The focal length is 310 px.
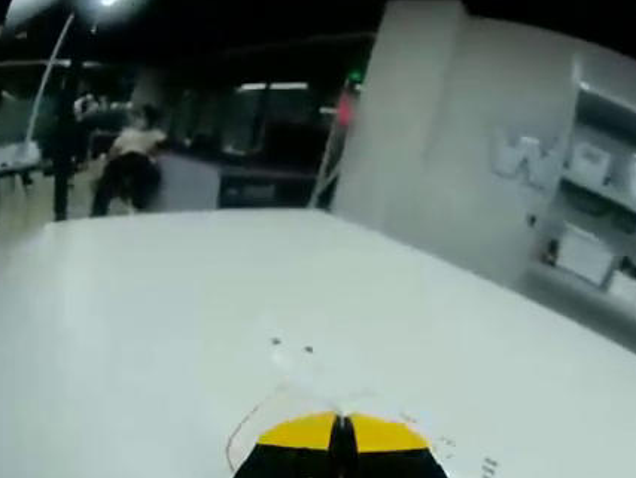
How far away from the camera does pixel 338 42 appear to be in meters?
2.796

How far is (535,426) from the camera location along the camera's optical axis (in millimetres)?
226

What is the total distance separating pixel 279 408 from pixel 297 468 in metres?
0.172

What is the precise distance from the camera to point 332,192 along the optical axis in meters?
2.804

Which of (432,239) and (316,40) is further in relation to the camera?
(316,40)

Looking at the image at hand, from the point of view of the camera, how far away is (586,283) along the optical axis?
56.82 inches

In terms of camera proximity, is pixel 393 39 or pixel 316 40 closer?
pixel 393 39

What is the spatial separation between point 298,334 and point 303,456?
0.858 ft

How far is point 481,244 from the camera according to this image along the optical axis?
221.2 centimetres

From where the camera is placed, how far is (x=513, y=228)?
6.813ft

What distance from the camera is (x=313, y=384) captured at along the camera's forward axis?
0.836 feet

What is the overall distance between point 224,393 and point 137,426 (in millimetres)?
76

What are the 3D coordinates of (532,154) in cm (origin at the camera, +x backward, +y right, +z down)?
(-196.5, 162.6, -69.9)

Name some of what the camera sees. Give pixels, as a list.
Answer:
- white table [60, 346]

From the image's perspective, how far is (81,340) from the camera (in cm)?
21.9

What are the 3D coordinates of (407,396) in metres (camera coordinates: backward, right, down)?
(-0.259, 0.083, 0.146)

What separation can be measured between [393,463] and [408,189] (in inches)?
99.67

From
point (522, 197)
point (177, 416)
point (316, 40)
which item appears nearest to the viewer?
point (177, 416)
